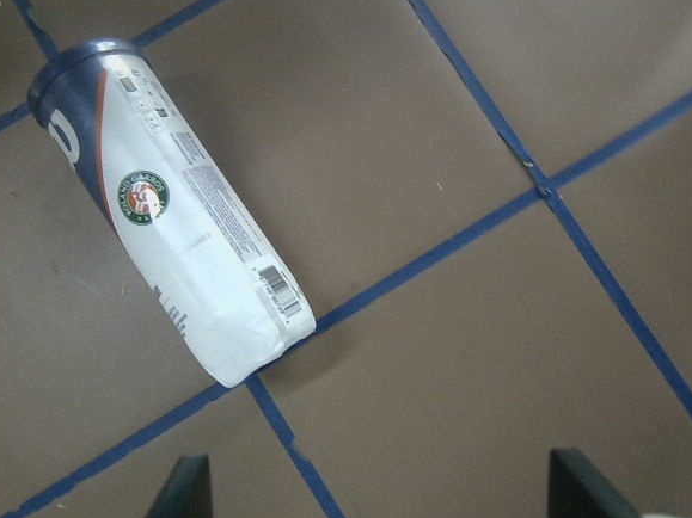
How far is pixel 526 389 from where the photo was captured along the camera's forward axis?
1.218ft

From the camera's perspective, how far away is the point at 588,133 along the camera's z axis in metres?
0.390

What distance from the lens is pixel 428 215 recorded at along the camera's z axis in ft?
1.255

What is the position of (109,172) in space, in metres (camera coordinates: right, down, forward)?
(-0.133, -0.049, 0.310)

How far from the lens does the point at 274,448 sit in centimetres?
36.5

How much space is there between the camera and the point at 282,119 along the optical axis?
38.8cm

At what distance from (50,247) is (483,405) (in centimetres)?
31.2

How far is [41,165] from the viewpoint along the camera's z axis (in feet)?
1.252

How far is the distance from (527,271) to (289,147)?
184 millimetres

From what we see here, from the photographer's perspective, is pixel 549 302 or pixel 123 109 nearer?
pixel 123 109

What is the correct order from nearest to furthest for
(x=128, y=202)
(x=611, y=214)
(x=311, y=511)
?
1. (x=128, y=202)
2. (x=311, y=511)
3. (x=611, y=214)

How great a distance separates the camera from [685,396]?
1.222 ft

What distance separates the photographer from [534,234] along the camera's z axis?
0.382m

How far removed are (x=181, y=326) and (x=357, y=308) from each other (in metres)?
0.119

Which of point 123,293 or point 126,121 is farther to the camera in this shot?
point 123,293

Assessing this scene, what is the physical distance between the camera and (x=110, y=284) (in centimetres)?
37.4

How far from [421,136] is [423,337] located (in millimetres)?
139

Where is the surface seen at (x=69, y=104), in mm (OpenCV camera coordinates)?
(-157, -88, 314)

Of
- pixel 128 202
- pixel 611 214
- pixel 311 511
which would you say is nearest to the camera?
pixel 128 202

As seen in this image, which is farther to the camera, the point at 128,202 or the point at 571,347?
the point at 571,347

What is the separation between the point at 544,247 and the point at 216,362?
0.229 metres

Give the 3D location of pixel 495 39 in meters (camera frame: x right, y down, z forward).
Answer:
(0.106, -0.155, 0.396)

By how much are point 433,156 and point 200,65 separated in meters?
0.176
